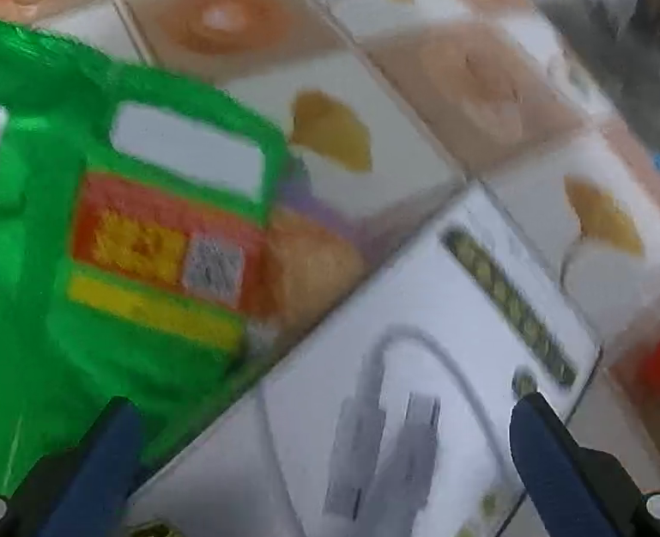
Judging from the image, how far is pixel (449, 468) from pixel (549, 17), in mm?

Around 1361 millimetres

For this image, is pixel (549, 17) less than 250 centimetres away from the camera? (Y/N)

Y

